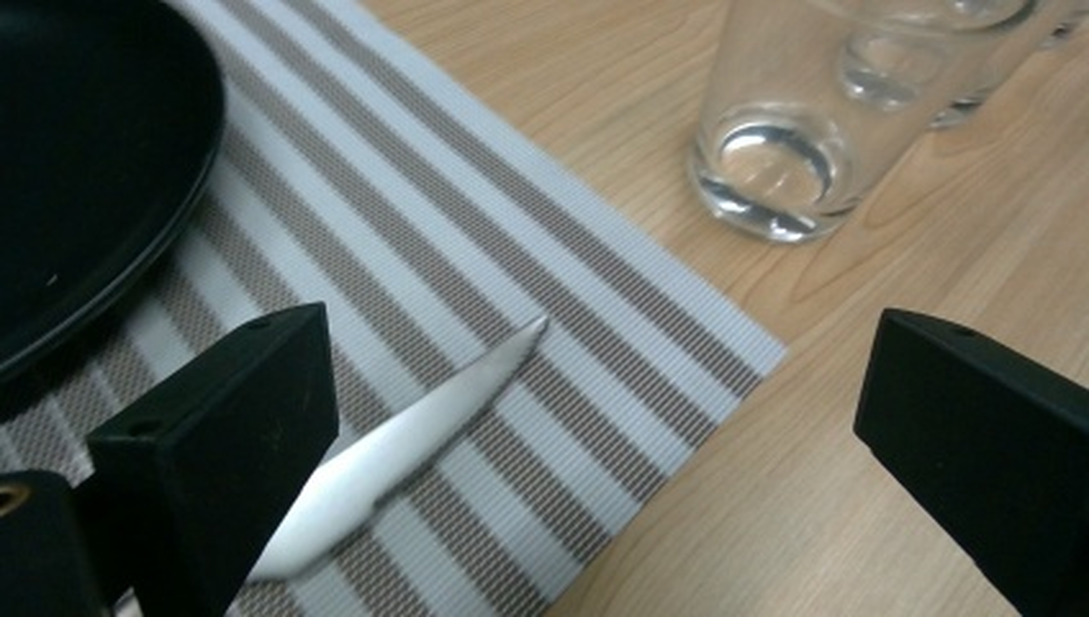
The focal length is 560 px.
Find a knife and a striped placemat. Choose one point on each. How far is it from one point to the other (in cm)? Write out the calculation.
Knife: at (365, 471), depth ≈ 14.9 cm
Striped placemat: at (391, 212), depth ≈ 20.0 cm
Offset in the image plane ≈ 7.9 cm
Depth offset = 20.0 - 14.9 = 5.1 cm
Total distance = sqrt(offset in the image plane^2 + depth offset^2) = sqrt(7.9^2 + 5.1^2) = 9.4 cm
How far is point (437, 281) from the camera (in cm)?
18.6
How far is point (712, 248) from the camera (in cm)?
20.0
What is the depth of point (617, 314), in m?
0.184
